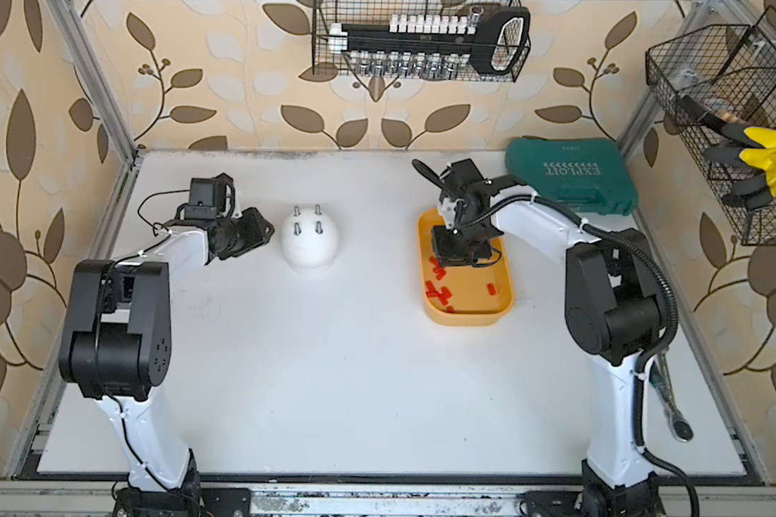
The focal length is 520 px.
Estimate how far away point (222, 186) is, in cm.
82.6
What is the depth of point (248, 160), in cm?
122.7
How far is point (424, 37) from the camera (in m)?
0.861
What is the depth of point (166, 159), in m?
1.228
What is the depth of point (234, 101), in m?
1.149
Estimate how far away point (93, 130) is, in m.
1.126
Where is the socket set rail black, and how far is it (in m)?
(446, 44), 0.848 m
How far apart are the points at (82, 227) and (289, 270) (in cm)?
40.9
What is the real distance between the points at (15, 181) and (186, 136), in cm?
43.2
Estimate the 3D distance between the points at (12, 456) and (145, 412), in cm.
49.5
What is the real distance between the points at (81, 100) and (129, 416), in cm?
76.6
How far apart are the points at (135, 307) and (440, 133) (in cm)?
87.0
